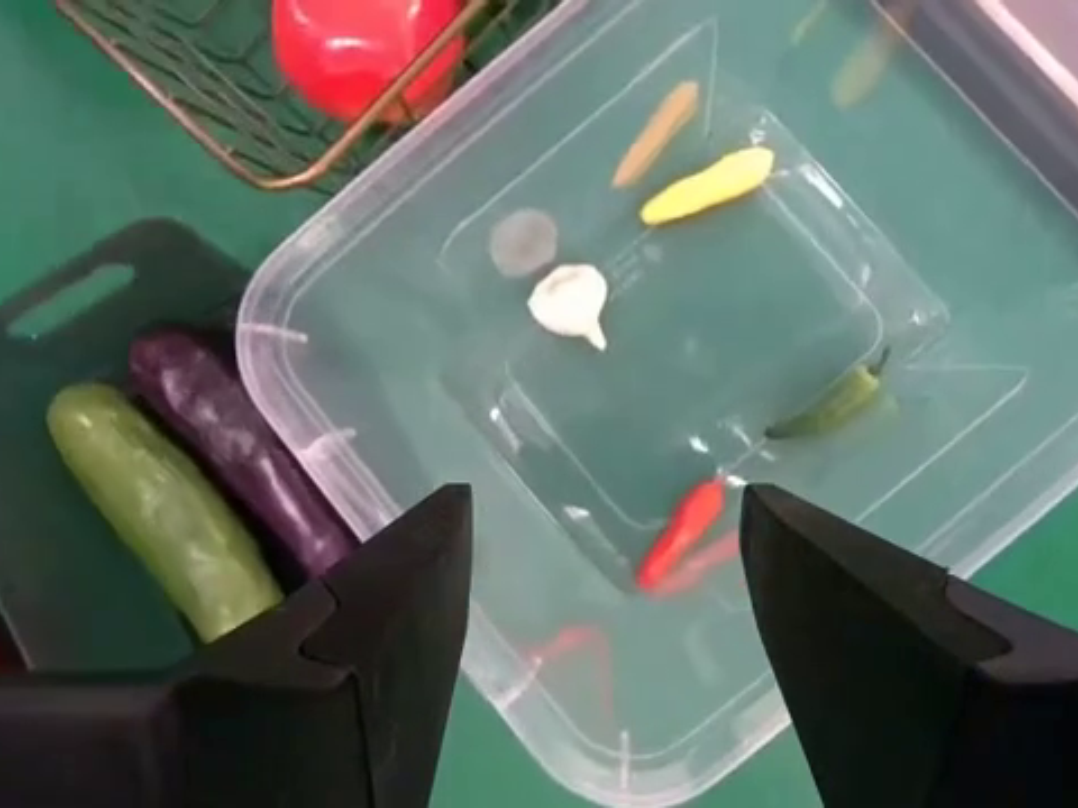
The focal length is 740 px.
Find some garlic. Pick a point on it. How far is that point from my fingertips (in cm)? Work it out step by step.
Where the fingertips would meet: at (629, 528), depth: about 10.9 cm
Garlic: at (569, 301), depth: about 33.3 cm
Ahead = object depth - fingertip depth = 33.3 - 10.9 = 22.4 cm
Right of the fingertips: about -0.5 cm
Down from the fingertips: about -6.4 cm
Distance = sqrt(ahead^2 + right^2 + down^2) = sqrt(22.4^2 + (-0.5)^2 + (-6.4)^2) = 23.3 cm
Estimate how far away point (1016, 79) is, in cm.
32.7
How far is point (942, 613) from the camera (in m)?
0.07
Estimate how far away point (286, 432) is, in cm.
20.8
